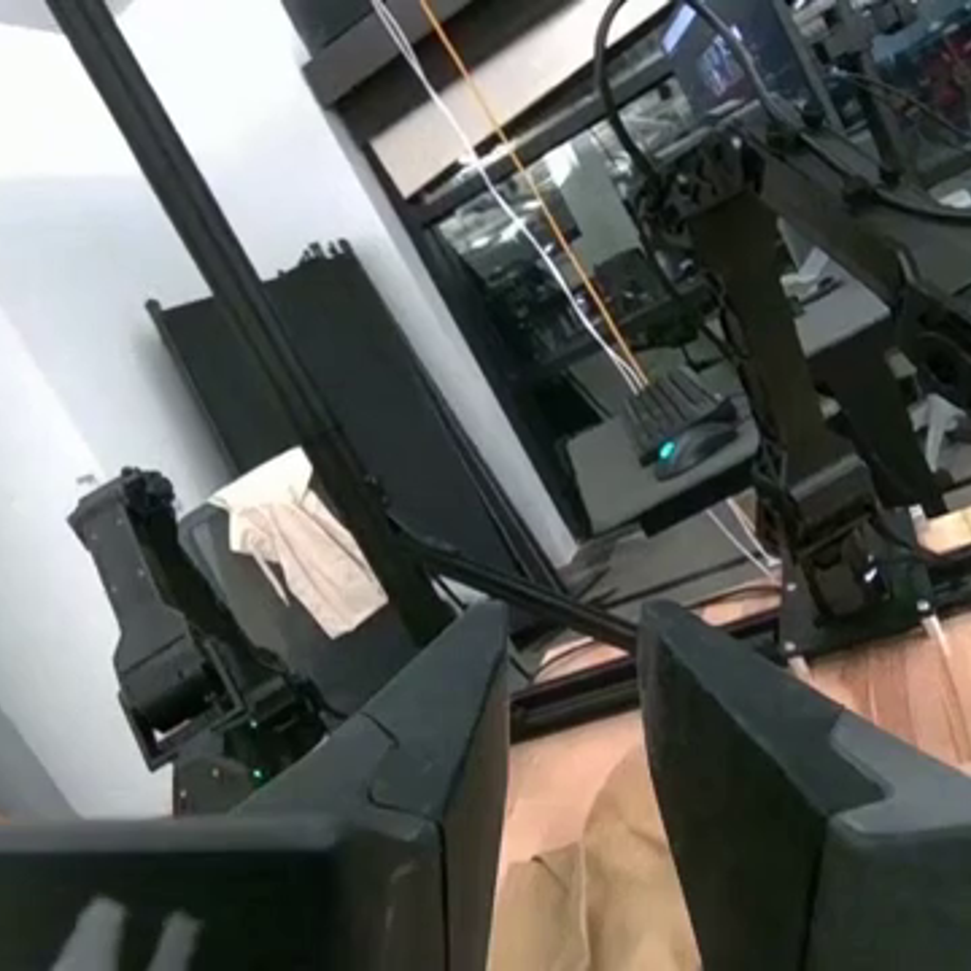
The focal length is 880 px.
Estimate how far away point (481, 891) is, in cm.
7.9
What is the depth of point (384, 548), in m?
0.82
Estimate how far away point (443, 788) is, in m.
0.06
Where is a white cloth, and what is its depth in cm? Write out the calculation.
Position in the image: (284, 530)
Edge pixels: (251, 470), (343, 632)
Size in the image = √((343 - 251)² + (632 - 470)²) = 186 px
Actual size ≈ 43.6 cm
Depth = focal length × actual size / size in the image = 880 × 43.6 / 186 = 206.3 cm
